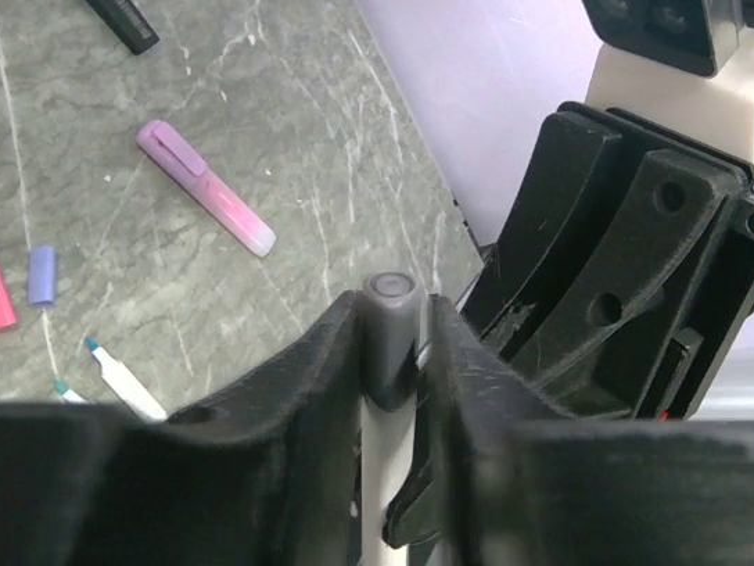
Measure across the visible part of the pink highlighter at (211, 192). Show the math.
True size ≈ 11.8 cm
Edge pixels: (145, 126), (269, 251)
Apparent size = √((269 − 145)² + (251 − 126)²) = 176 px
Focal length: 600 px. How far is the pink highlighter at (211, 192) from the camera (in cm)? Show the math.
Distance = focal length × true size ÷ apparent size = 600 × 11.8 ÷ 176 = 40.2 cm
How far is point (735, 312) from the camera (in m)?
0.17
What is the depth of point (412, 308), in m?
0.12
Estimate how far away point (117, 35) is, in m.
0.40
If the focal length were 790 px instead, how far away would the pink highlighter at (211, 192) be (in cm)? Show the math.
Distance = focal length × true size ÷ apparent size = 790 × 11.8 ÷ 176 = 53.0 cm
